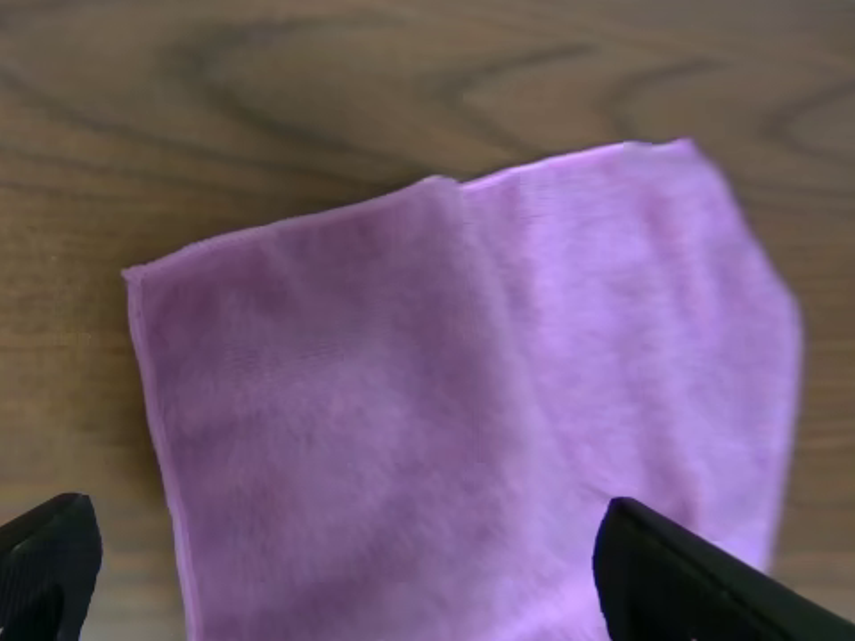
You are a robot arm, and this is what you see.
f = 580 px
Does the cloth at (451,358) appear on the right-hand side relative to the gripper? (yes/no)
yes

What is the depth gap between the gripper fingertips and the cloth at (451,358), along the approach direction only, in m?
Around 0.128 m to go.

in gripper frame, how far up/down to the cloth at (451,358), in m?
Shift 0.041 m down.

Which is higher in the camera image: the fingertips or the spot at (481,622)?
The fingertips are higher in the camera image.

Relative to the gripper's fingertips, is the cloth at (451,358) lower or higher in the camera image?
In the camera image, the cloth at (451,358) appears higher than the gripper's fingertips.

